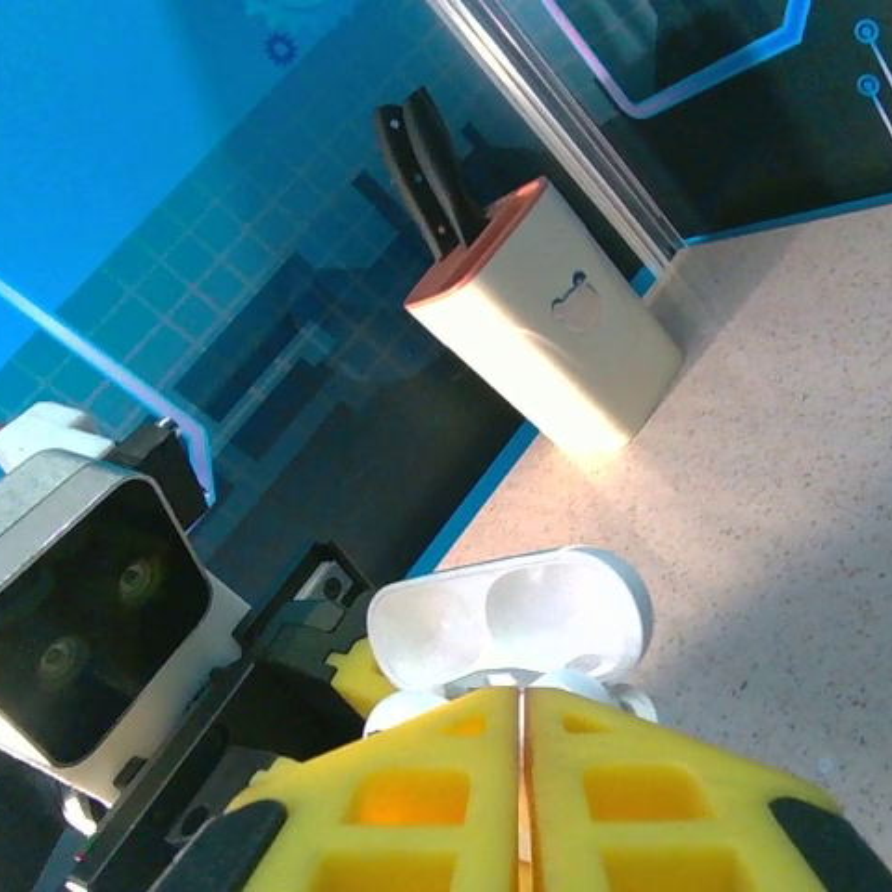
Input: How far am I from the lid at pixel x=565, y=608, measured at the fingertips? Give it in inches. Return JSON.
Output: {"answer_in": 1.0}
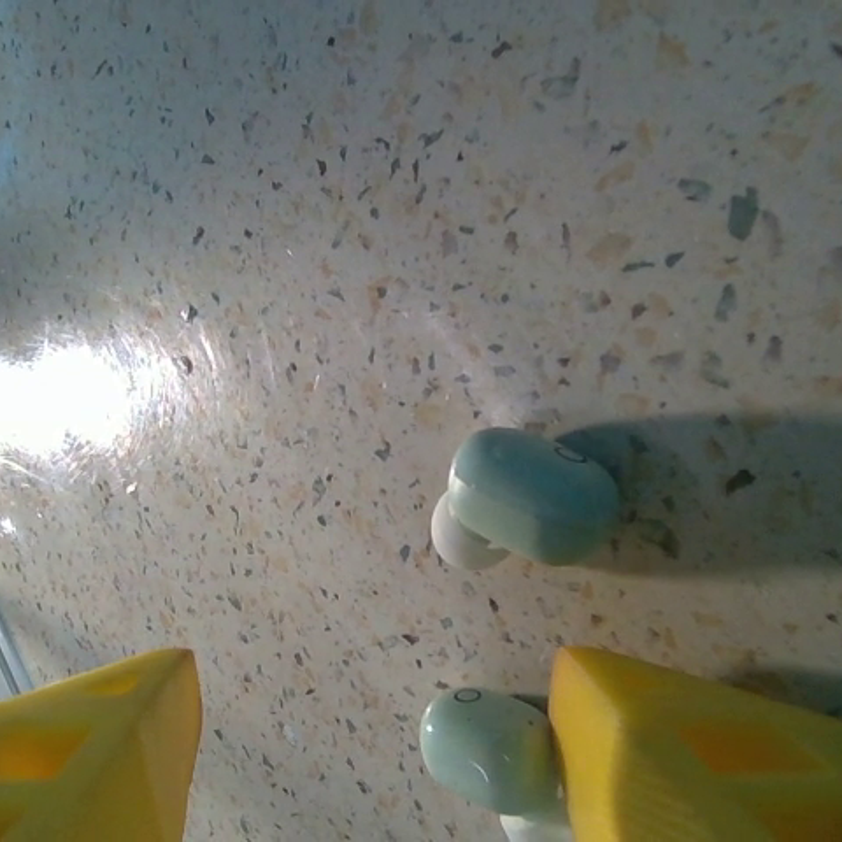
Input: How far am I from the earbud at pixel x=530, y=499, measured at the fingertips? Give it in inches. Return JSON.
Output: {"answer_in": 1.3}
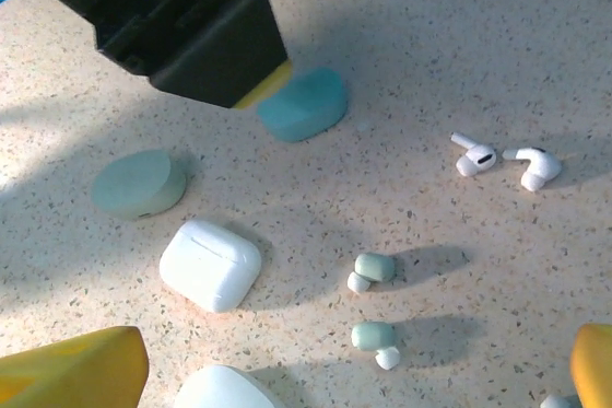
Input: How far am I from the pale teal pebble-shaped charging case at pixel x=139, y=185, measured at the fingertips? Give it in inches. Return JSON.
Output: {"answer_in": 9.1}
